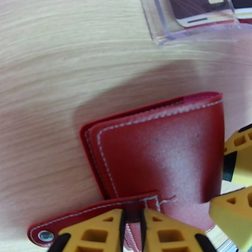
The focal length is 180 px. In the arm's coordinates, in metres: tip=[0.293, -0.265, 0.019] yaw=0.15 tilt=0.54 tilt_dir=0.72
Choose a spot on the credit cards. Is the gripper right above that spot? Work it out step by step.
Credit cards: at (199, 10)
Going straight down, the gripper lands at: (133, 214)
Error right in the picture ≈ 0.032 m
Error up in the picture ≈ 0.113 m
Picture right, in the arm's axes = (cos(yaw), sin(yaw)) = (cos(0.15), sin(0.15)) = (0.989, 0.149)
Picture up, in the arm's axes = (-sin(yaw), cos(yaw)) = (-0.149, 0.989)
Move = error right * picture right + error up * picture up = 0.032 * (0.989, 0.149) + 0.113 * (-0.149, 0.989) = (0.015, 0.117) m
Target = tip + move = (0.293, -0.265) + (0.015, 0.117) = (0.308, -0.148) m
Distance to move = sqrt(0.015^2 + 0.117^2) = 0.118 m
Lined up (within 0.02 m)? 0.118 >= 0.02, so no
